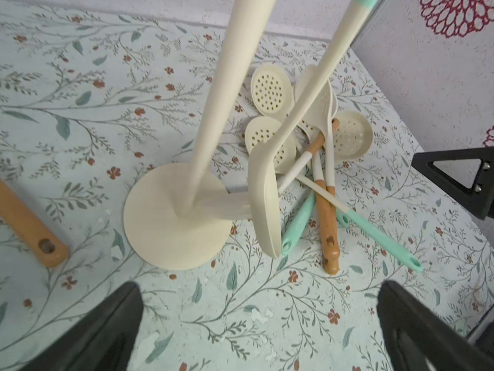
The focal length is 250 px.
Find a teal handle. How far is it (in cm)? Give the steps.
Position in the image: (297, 226)
Edge pixels: (282, 255), (313, 192)
Apparent span = √((313 − 282)² + (255 − 192)²) = 70 px
Physical span ≈ 11.1 cm
Depth = focal length × physical span ÷ apparent span = 250 × 11.1 ÷ 70 = 39.6 cm
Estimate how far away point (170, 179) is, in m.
0.349
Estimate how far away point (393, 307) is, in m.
0.083
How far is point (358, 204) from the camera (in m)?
0.463
